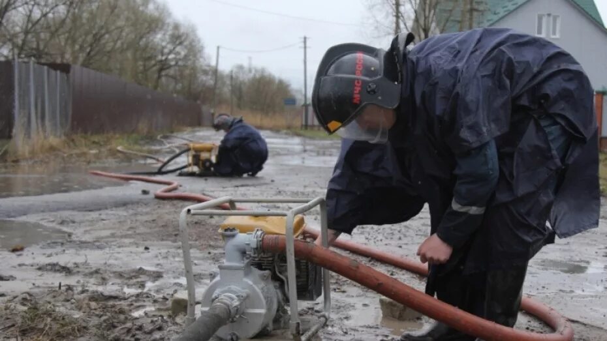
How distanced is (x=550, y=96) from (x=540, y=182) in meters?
0.38

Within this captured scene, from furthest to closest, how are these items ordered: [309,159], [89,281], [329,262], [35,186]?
[309,159] > [35,186] > [89,281] > [329,262]

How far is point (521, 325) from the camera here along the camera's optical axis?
12.4 feet

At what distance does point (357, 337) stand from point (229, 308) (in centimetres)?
102

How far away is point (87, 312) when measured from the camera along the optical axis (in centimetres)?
363

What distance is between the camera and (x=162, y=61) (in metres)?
62.1

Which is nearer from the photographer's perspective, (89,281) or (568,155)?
(568,155)

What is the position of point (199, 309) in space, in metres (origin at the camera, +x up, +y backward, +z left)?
(-0.74, -3.68, 0.56)

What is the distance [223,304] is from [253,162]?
10.3 meters

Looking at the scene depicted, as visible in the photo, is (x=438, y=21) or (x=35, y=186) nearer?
(x=35, y=186)

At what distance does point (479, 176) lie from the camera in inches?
110

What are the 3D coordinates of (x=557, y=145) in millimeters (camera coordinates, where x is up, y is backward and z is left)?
(107, -2965, -1095)

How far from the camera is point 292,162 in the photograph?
17.9 metres

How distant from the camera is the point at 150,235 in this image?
6281 mm

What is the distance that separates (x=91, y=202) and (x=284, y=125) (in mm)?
56072

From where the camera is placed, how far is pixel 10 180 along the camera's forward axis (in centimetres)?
1088

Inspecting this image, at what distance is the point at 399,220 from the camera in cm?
367

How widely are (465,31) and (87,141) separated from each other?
1704cm

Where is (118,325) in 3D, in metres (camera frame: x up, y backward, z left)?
(-0.78, -3.45, 0.93)

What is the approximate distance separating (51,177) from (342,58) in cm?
997

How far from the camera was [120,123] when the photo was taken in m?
25.7

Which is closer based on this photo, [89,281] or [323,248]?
[323,248]

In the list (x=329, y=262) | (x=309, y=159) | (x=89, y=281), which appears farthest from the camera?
(x=309, y=159)
